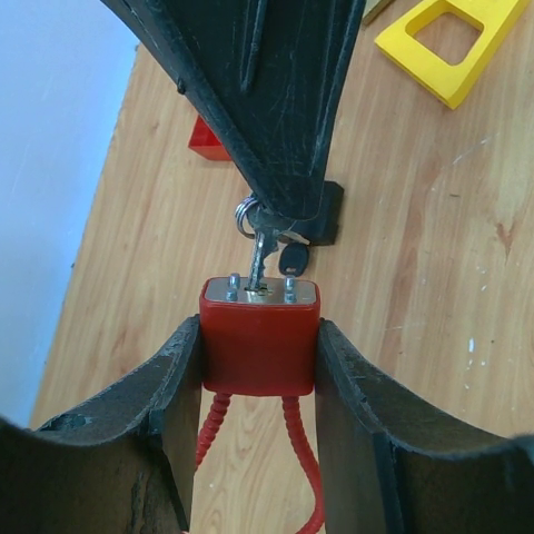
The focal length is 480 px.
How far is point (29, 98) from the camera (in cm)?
57.2
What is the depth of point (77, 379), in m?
0.555
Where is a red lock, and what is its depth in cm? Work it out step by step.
Location: (259, 325)
Edges: (202, 333), (316, 338)
Size in the image = sqrt((316 - 202)**2 + (338 - 333)**2) = 114 px
True size ~ 3.1 cm
Distance from the camera = focal length * true size / size in the image = 480 * 3.1 / 114 = 13.1 cm
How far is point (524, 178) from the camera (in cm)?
31.5
